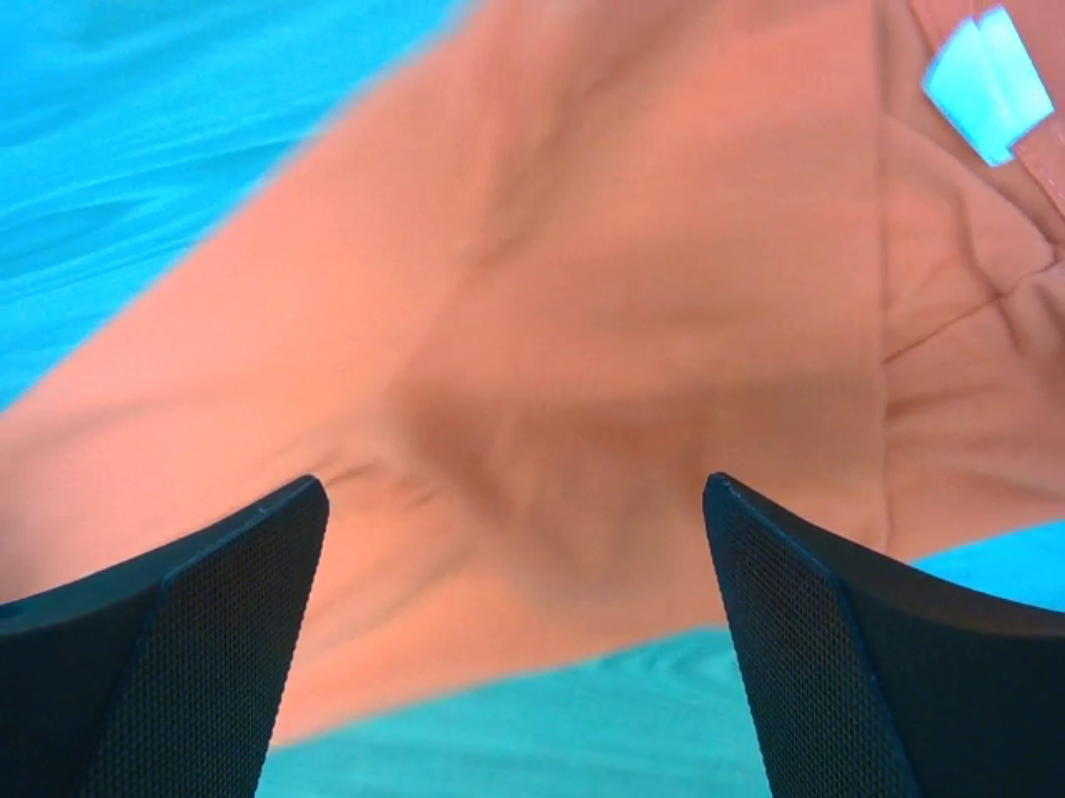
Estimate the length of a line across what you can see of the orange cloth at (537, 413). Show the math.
True size ≈ 21.8 cm
Endpoints: (436, 44), (602, 649)
Size in pixels = √((602 - 436)² + (649 - 44)²) = 627 px
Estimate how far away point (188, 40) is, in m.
0.25
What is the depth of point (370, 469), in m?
0.26
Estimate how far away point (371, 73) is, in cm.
22.3
